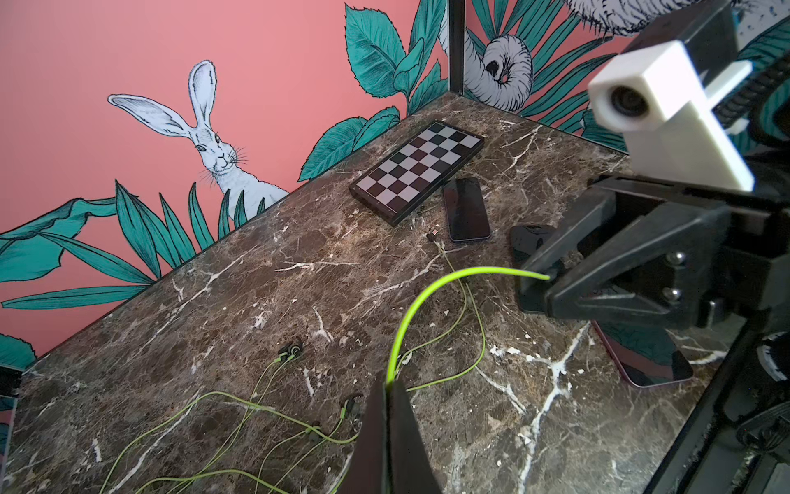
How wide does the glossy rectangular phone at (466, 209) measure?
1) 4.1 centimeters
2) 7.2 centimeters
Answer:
2
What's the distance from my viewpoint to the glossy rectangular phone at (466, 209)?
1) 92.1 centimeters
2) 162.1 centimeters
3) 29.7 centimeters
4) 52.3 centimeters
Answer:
4
